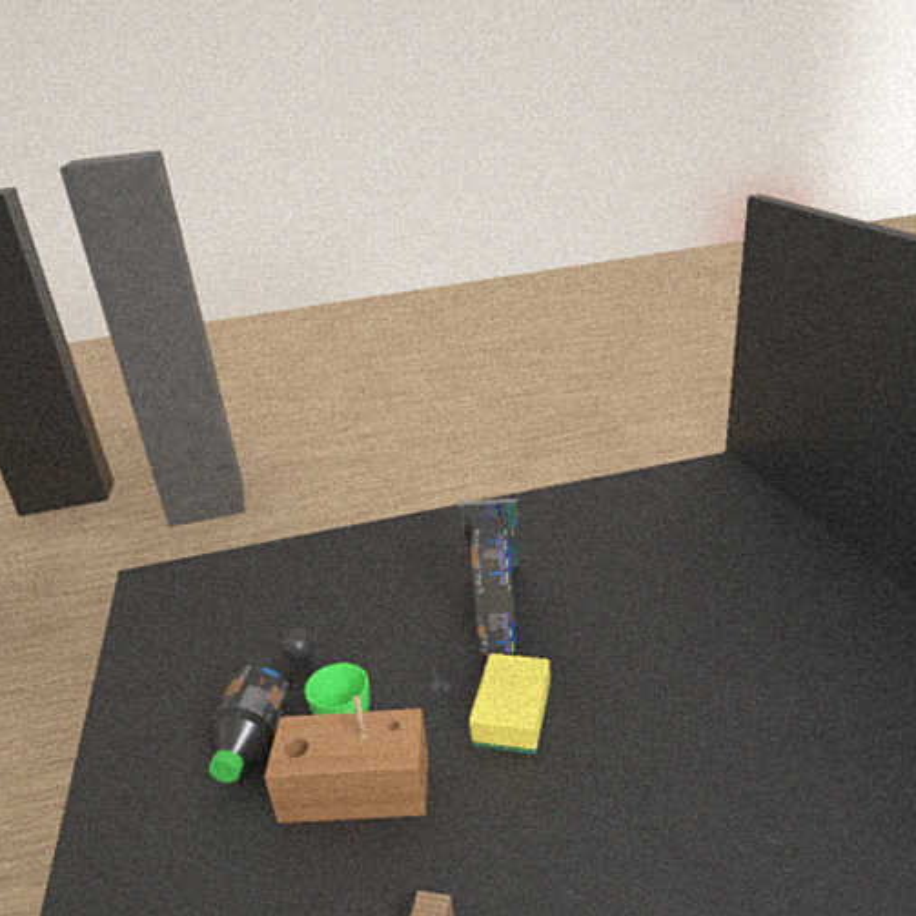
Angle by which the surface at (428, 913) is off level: 0°
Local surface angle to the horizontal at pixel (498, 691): 0°
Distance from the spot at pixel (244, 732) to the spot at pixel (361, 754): 13 centimeters
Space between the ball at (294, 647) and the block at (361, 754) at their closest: 14 centimeters
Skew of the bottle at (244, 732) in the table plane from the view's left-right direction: 84°
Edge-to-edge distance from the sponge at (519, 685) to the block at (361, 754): 5 centimeters
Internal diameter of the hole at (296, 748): 2 centimeters
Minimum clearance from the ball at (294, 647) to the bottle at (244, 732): 5 centimeters
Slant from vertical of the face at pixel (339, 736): 90°
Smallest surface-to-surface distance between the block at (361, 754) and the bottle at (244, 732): 2 centimeters
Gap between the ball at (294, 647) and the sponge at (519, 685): 22 centimeters
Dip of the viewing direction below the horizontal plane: 27°
